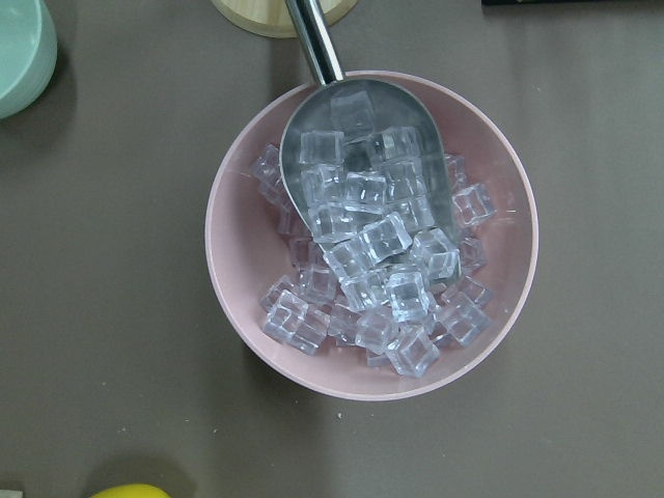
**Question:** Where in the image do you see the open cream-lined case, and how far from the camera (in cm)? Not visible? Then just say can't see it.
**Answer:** can't see it

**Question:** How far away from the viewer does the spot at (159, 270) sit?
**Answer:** 39.1 centimeters.

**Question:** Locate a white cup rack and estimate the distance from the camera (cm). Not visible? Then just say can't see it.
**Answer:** can't see it

